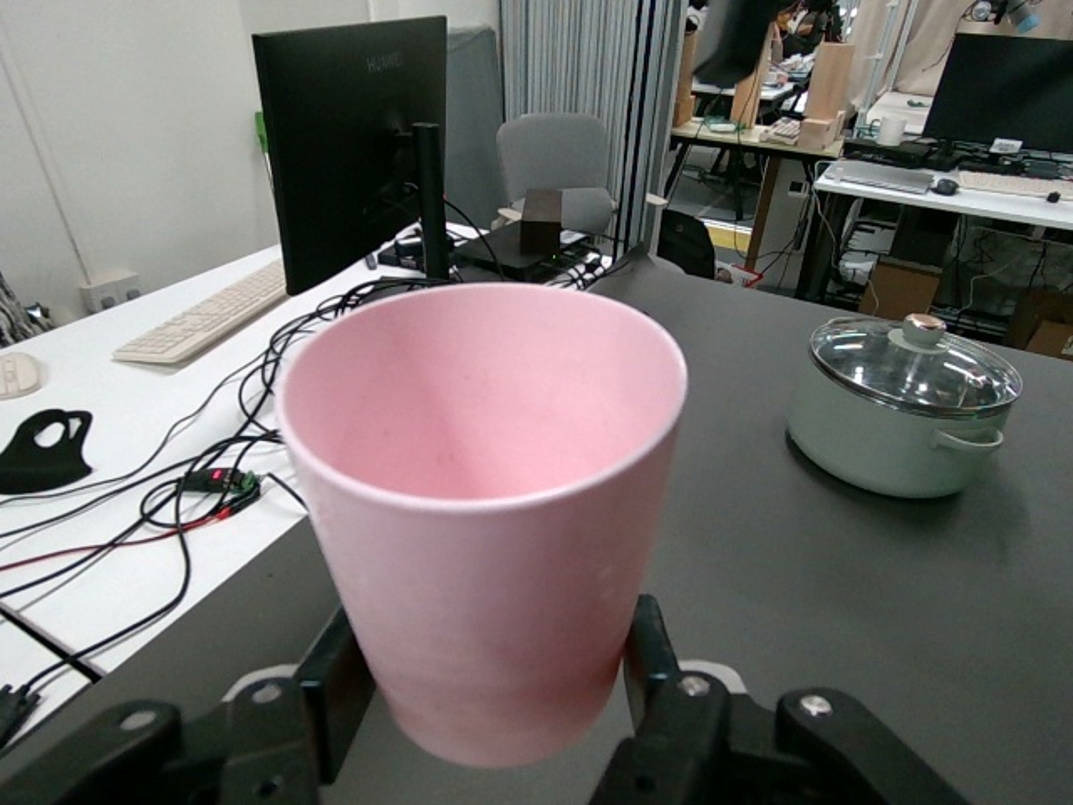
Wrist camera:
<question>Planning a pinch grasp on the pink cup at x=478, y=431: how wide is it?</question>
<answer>5.5 cm.</answer>
